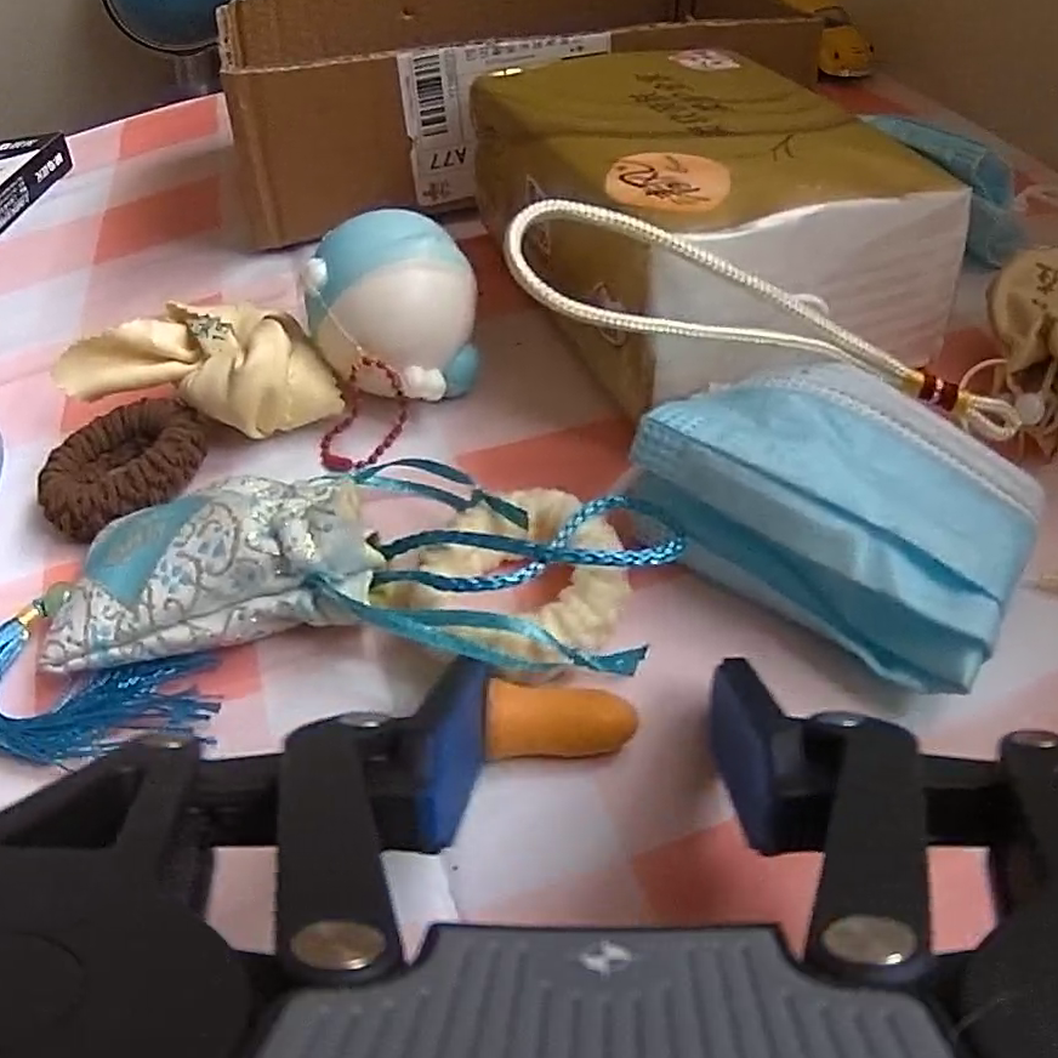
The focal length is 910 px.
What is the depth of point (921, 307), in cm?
22.9
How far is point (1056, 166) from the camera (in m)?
0.376
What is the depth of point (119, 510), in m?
0.198
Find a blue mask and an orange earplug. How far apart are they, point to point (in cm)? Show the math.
Blue mask: pixel (819, 495), depth: about 16.8 cm
Orange earplug: pixel (529, 720), depth: about 15.5 cm
Difference in the image plane: about 6.7 cm
Depth difference = 16.8 - 15.5 = 1.3 cm
Straight-line distance = sqrt(difference in the image plane^2 + depth difference^2) = sqrt(6.7^2 + 1.3^2) = 6.8 cm
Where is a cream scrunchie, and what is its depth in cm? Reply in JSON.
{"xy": [584, 615], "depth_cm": 17.4}
